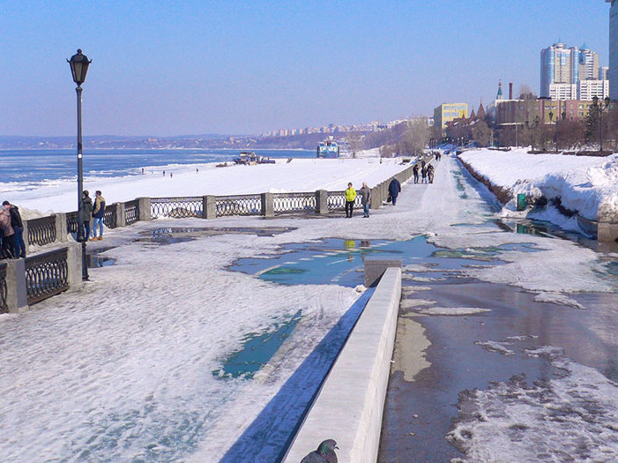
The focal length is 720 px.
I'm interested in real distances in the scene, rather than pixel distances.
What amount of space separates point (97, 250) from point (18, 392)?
528 inches

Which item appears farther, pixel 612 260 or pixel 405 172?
pixel 405 172

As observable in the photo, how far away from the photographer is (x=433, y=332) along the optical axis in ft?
35.2

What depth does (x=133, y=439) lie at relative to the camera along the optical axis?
274 inches

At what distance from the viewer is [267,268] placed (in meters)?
17.6

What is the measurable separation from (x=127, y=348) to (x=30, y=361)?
1219 millimetres

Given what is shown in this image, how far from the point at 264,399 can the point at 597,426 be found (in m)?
3.47

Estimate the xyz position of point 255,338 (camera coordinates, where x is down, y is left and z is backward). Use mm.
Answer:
(1564, 781, -10771)

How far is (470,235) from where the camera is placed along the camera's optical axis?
23.4 metres

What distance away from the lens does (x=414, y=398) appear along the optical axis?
7.73 m

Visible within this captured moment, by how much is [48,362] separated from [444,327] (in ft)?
18.3

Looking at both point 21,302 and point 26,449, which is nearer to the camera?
point 26,449

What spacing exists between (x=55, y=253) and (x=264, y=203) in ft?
56.7

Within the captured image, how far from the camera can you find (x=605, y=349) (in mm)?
9515

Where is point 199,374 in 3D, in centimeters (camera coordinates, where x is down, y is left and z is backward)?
(173, 132, -898)

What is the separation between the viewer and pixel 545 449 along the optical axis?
622 centimetres

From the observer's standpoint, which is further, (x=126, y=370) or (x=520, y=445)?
(x=126, y=370)

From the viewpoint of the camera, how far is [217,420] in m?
7.42

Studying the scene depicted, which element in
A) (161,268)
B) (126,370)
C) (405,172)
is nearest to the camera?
(126,370)

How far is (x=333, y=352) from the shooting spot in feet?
32.3

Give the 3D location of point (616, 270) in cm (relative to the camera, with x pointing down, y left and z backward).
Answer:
(93, -728, -1664)

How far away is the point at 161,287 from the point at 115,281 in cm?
145

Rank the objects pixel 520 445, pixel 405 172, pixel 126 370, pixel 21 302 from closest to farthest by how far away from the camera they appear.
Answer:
1. pixel 520 445
2. pixel 126 370
3. pixel 21 302
4. pixel 405 172
